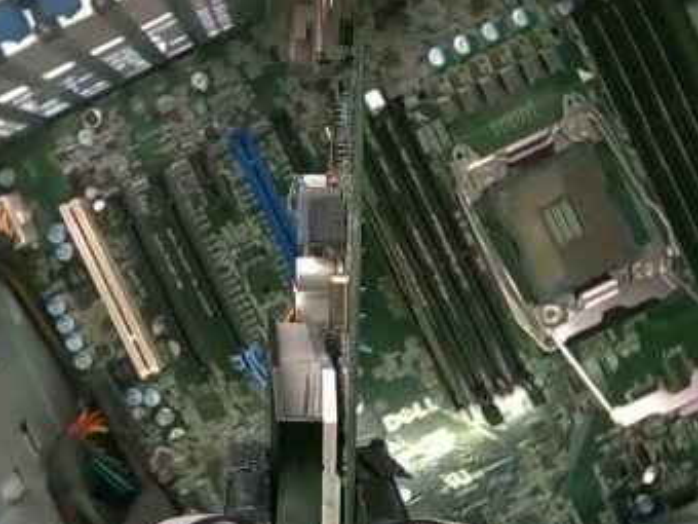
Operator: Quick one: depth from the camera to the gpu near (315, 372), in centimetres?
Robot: 14.3
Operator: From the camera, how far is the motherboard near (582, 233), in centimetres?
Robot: 37.8
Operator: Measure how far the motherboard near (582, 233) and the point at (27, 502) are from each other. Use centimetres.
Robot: 26.0
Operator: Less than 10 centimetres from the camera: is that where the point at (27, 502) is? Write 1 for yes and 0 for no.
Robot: 0
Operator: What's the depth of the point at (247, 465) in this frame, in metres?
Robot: 0.139
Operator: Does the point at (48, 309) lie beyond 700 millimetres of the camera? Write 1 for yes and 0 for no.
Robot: 0
